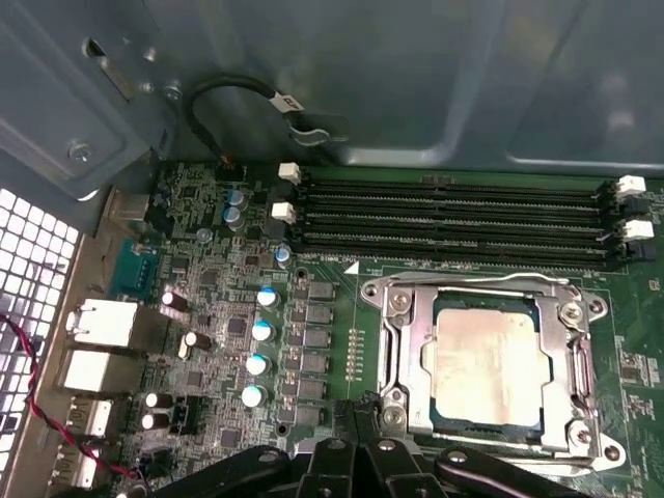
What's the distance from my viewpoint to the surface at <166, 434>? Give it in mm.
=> 171 millimetres
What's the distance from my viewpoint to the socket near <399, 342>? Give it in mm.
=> 170 millimetres
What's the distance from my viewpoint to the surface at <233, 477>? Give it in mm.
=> 93 millimetres
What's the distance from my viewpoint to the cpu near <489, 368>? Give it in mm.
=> 161 millimetres
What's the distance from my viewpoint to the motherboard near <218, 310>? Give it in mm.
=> 187 millimetres
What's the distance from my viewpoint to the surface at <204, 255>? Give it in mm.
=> 197 millimetres
